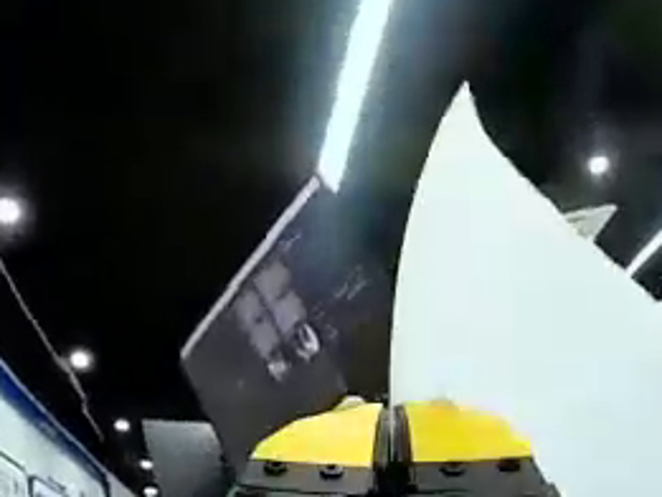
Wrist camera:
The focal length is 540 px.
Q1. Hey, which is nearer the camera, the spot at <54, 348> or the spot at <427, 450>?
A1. The spot at <427, 450>.

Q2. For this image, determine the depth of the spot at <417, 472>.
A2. Approximately 0.08 m.

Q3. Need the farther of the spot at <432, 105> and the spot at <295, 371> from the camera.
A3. The spot at <432, 105>.

